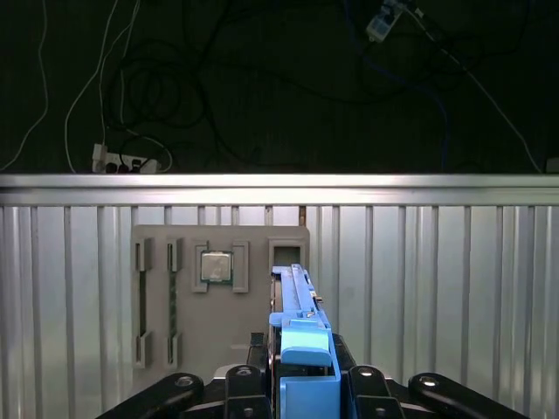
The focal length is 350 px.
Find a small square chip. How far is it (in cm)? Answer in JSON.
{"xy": [217, 266], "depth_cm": 39.0}
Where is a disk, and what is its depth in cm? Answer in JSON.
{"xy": [296, 305], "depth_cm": 16.9}
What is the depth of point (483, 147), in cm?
125.2
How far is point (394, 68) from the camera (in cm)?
123.0
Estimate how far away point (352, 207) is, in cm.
41.2
